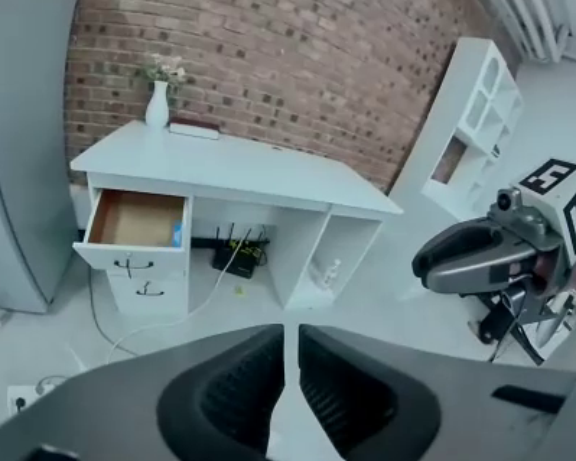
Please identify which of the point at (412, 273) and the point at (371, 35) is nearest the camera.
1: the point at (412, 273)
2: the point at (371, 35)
2
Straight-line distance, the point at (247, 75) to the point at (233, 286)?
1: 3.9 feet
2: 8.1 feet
1
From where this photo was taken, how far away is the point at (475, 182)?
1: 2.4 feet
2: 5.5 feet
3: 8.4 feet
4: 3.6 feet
2
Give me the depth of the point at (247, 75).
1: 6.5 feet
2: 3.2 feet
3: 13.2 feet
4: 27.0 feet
2
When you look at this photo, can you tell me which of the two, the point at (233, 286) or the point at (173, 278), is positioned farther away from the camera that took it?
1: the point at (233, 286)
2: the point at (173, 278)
1
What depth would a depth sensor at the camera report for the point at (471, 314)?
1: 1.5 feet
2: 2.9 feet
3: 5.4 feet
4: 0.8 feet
3
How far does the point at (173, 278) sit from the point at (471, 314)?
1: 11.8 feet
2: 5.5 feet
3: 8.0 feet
3
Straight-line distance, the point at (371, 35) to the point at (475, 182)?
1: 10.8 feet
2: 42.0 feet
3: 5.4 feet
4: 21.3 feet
3
